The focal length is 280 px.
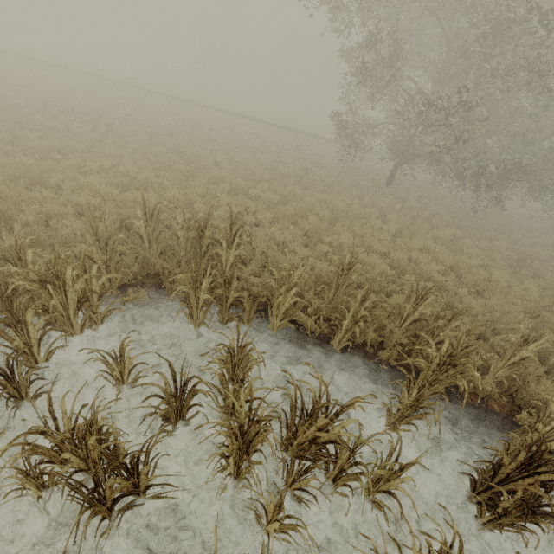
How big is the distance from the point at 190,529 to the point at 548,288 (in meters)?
13.2

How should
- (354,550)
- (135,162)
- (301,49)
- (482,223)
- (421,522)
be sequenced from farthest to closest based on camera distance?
(301,49), (482,223), (135,162), (421,522), (354,550)

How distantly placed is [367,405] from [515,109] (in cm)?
1801

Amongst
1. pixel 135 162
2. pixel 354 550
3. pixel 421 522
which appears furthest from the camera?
pixel 135 162

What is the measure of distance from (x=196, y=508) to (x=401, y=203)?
600 inches

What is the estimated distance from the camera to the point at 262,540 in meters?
3.14

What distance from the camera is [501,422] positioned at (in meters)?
5.16

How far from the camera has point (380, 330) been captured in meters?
6.15

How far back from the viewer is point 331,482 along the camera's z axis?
3734 mm

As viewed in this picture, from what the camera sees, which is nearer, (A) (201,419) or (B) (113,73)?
(A) (201,419)

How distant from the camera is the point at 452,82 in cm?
1557

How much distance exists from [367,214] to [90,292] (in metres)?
11.5

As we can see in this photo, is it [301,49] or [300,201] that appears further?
[301,49]

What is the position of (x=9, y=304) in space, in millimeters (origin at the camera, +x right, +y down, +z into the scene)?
(-4027, 410, 4164)

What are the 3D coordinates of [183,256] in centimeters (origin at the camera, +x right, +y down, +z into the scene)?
(-214, -47, 638)

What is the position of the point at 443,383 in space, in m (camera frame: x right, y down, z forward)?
(2.51, 1.61, 4.18)

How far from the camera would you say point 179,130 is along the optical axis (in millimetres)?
18953

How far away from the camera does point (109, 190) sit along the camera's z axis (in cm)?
794

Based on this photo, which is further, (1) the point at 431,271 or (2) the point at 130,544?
(1) the point at 431,271

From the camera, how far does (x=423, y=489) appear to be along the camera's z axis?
13.5 ft

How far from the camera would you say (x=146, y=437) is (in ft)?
13.0
